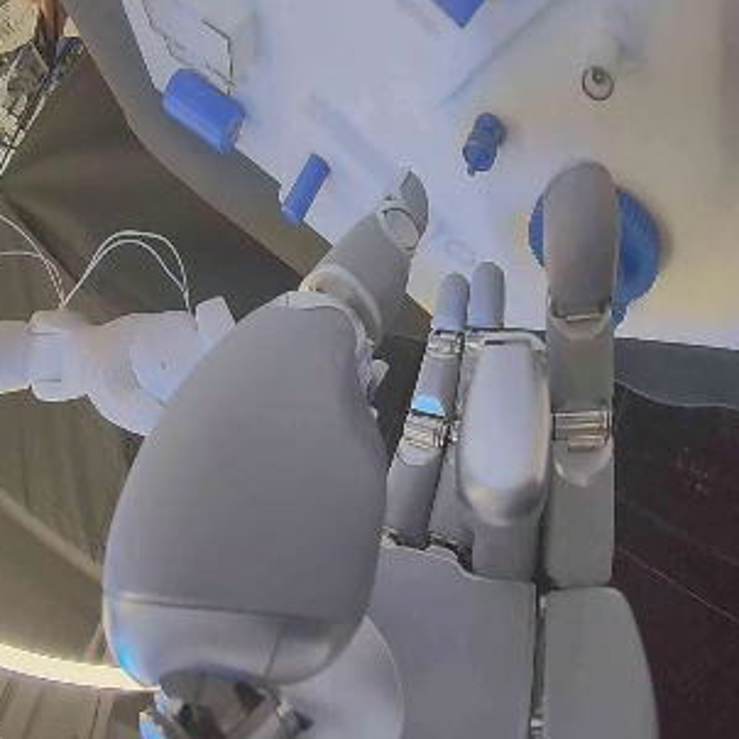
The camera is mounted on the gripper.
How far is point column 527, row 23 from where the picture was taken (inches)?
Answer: 2.8 inches
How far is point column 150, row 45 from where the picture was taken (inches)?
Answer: 7.3 inches
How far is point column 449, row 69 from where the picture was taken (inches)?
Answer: 4.0 inches
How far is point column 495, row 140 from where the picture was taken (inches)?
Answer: 4.6 inches
